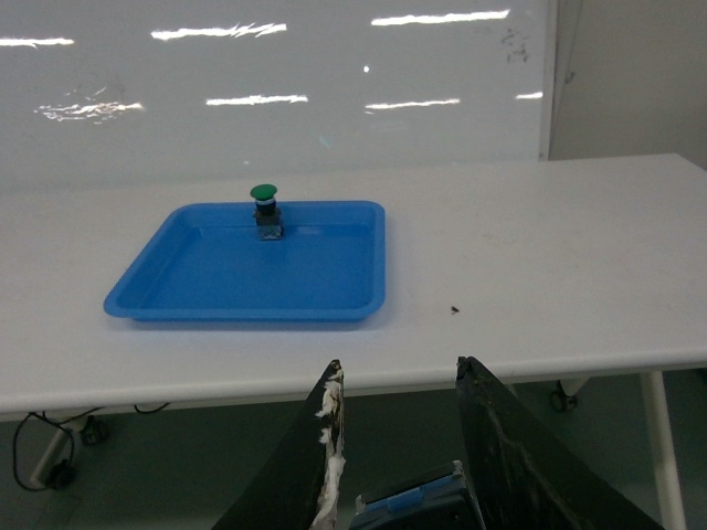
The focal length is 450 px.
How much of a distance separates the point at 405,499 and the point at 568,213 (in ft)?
2.198

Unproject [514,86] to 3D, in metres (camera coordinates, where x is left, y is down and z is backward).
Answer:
(-0.273, -0.352, -0.812)

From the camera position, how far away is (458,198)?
74.0 centimetres

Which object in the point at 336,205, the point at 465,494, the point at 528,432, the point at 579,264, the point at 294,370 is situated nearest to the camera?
the point at 528,432

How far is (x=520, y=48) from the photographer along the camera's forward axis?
0.790m

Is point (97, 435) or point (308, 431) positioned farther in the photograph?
point (97, 435)

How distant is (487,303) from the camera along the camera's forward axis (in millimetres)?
530

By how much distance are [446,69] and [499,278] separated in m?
0.440

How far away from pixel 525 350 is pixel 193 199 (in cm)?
59.3

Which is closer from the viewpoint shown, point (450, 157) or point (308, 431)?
point (308, 431)

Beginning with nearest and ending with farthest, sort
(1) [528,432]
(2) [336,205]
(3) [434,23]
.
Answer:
(1) [528,432] → (2) [336,205] → (3) [434,23]

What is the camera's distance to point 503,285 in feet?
1.823

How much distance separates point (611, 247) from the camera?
2.008 feet

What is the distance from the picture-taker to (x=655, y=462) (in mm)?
761

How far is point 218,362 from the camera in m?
0.470

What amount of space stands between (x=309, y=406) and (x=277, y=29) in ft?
2.698

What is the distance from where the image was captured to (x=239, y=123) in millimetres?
812

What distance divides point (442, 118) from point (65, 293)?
0.664m

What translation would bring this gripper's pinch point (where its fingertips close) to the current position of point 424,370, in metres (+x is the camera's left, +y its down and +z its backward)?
(-0.052, 0.070, -0.353)

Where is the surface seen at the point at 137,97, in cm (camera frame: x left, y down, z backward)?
(40.3, -32.4, -79.0)

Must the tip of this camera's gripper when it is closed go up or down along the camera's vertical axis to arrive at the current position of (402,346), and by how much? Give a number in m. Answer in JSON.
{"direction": "down", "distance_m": 0.049}

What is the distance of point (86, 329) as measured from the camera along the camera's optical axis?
51.9 cm

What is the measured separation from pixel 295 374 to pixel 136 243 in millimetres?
369

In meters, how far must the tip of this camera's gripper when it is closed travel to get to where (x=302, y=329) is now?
0.410

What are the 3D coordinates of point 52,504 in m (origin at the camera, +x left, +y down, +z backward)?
(0.750, 0.541, -1.078)

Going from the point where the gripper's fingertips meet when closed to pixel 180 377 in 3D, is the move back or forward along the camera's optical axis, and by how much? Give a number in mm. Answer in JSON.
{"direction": "forward", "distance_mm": 357}

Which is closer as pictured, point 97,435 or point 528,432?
point 528,432
